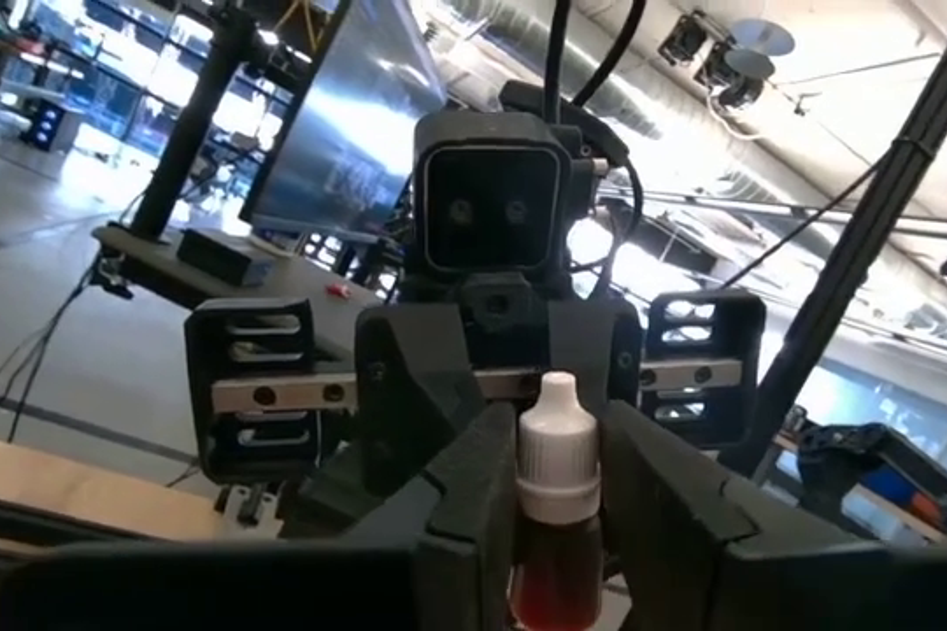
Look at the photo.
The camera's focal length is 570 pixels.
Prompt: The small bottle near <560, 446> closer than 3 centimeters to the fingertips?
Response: Yep

